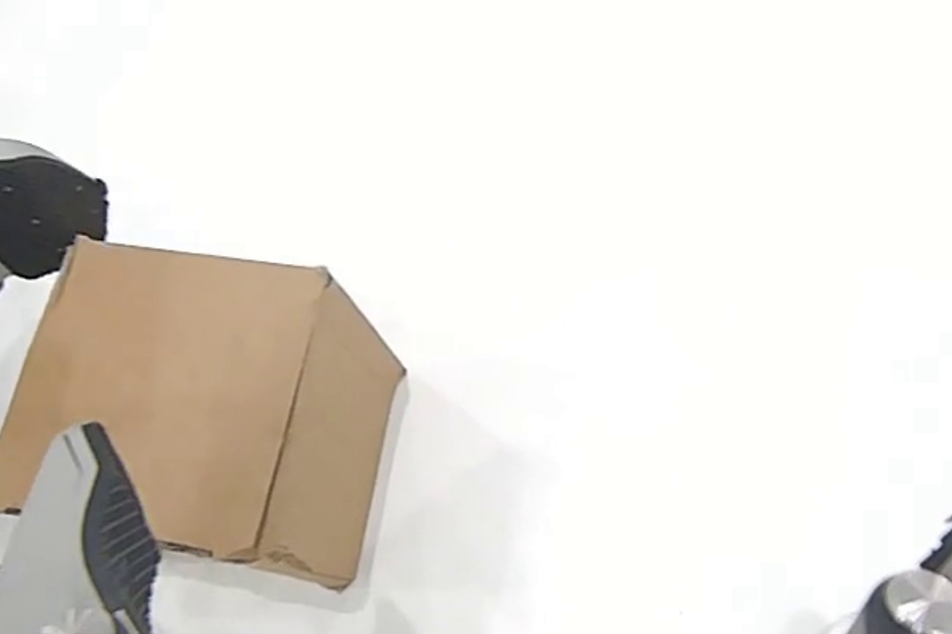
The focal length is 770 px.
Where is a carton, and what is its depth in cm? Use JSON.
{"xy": [208, 410], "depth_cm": 19.8}
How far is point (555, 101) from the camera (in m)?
0.31
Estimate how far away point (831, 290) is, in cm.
27.3
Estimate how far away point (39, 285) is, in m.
0.31
